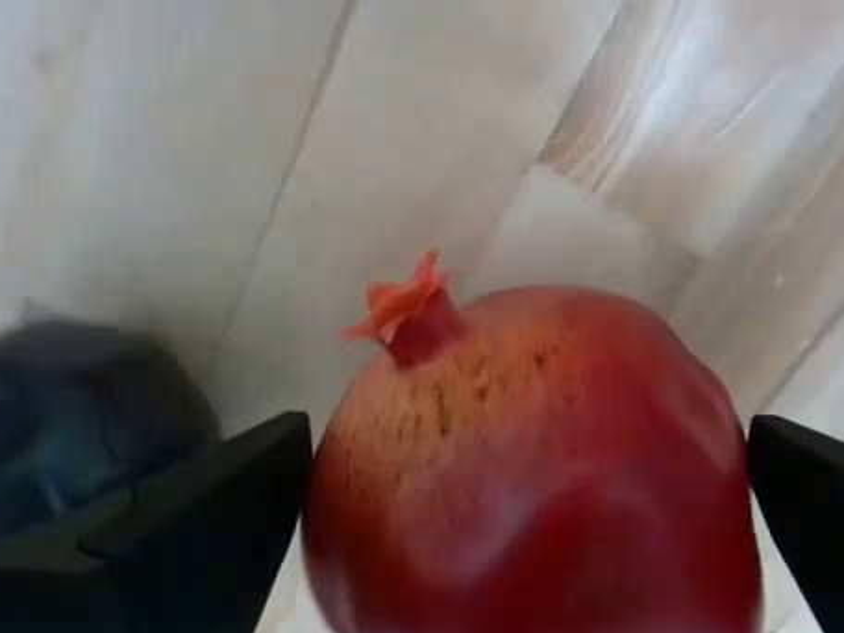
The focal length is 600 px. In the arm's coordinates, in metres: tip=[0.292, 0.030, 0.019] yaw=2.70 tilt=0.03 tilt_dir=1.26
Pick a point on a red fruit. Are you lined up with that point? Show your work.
Red fruit: pixel (528, 491)
Going straight down, the gripper lands at: (535, 441)
Offset right in the picture ≈ -0.004 m
Offset up in the picture ≈ 0.011 m (measured parallel to the ground, though from here the point appears below the landing spot)
Picture right, in the arm's axes = (cos(yaw), sin(yaw)) = (cos(2.70), sin(2.70)) = (-0.904, 0.427)
Picture up, in the arm's axes = (-sin(yaw), cos(yaw)) = (-0.427, -0.904)
Move = offset right · picture right + offset up · picture up = -0.004 · (-0.904, 0.427) + 0.011 · (-0.427, -0.904) = (-0.001, -0.012) m
Goal = tip + move = (0.292, 0.030) + (-0.001, -0.012) = (0.291, 0.018) m
Distance to move = √((-0.001)² + (-0.012)²) = 0.012 m
Lined up (within 0.02 m)? 0.012 < 0.02, so yes
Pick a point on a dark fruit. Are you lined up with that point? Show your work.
Dark fruit: pixel (32, 435)
Going straight down, the gripper lands at: (535, 441)
Offset right in the picture ≈ -0.085 m
Offset up in the picture ≈ 0.005 m
Picture right, in the arm's axes = (cos(yaw), sin(yaw)) = (cos(2.70), sin(2.70)) = (-0.904, 0.427)
Picture up, in the arm's axes = (-sin(yaw), cos(yaw)) = (-0.427, -0.904)
Move = offset right · picture right + offset up · picture up = -0.085 · (-0.904, 0.427) + 0.005 · (-0.427, -0.904) = (0.075, -0.041) m
Goal = tip + move = (0.292, 0.030) + (0.075, -0.041) = (0.367, -0.011) m
Distance to move = √(0.075² + (-0.041)²) = 0.085 m
Lined up (within 0.02 m)? 0.085 ≥ 0.02, so no
